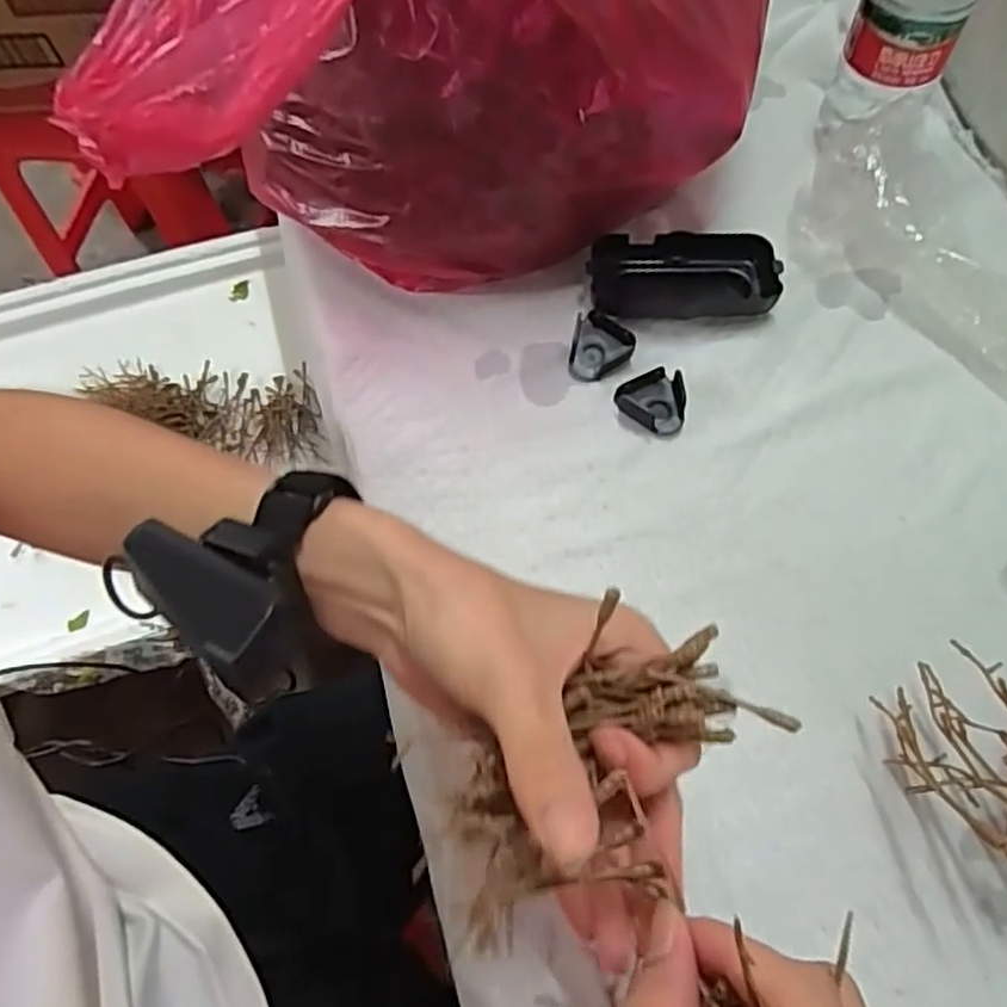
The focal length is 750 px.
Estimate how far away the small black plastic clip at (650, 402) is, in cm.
42.0
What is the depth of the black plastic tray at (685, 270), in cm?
45.3
